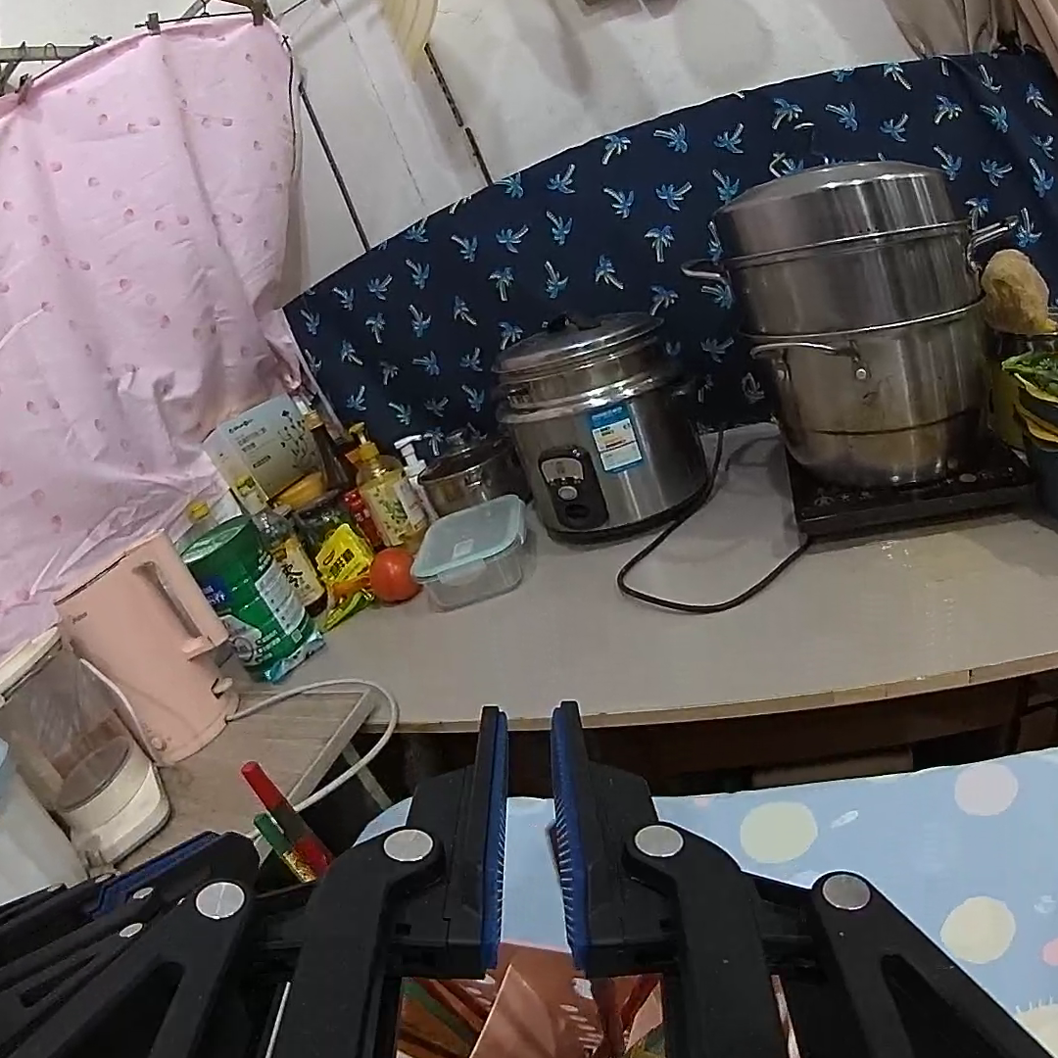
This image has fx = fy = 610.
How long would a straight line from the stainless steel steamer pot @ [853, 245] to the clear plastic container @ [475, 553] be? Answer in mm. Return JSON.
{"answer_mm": 541}

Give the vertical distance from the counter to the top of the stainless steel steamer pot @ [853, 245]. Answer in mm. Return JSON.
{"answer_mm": 356}

